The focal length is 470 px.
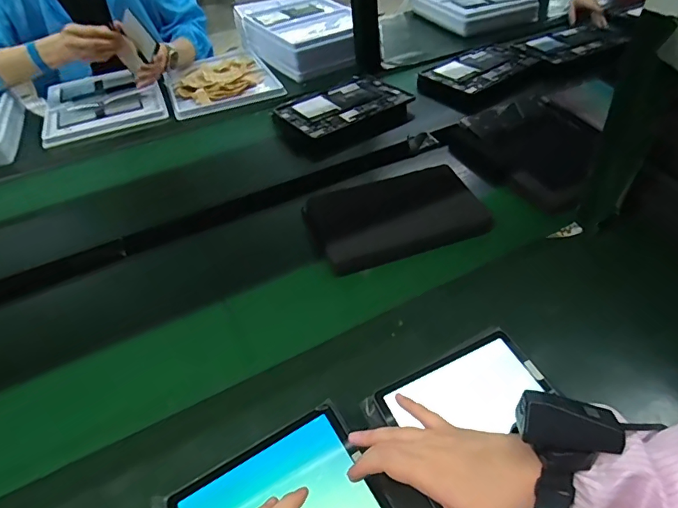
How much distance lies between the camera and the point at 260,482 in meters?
0.782

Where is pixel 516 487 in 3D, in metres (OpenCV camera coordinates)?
(0.131, 0.172, 0.335)

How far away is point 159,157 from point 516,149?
2.314 ft

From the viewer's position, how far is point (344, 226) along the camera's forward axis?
690 millimetres

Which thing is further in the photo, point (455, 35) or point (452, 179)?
point (455, 35)

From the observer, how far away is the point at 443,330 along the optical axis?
573 mm

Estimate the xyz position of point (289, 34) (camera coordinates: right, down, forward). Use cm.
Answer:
(-11.5, -52.6, 113.4)

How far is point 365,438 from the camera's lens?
1.365 feet

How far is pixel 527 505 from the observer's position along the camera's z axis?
1.083ft

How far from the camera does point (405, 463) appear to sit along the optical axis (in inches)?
14.25

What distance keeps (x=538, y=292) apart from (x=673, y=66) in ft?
1.000

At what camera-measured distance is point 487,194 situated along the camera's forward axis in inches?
29.19

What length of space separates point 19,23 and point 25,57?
0.496 ft

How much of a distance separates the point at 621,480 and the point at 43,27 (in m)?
1.427

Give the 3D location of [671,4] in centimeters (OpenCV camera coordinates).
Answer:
(33.5, -25.3, 44.4)

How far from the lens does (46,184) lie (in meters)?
0.948

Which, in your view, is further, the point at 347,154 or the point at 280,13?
the point at 280,13

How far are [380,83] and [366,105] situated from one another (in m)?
0.128

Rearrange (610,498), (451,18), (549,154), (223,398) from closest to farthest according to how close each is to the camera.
(610,498)
(223,398)
(549,154)
(451,18)

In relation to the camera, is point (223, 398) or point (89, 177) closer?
point (223, 398)

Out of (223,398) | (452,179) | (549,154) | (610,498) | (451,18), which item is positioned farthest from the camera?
(451,18)

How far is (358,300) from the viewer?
25.52 inches

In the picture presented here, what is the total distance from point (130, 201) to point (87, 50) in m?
0.324
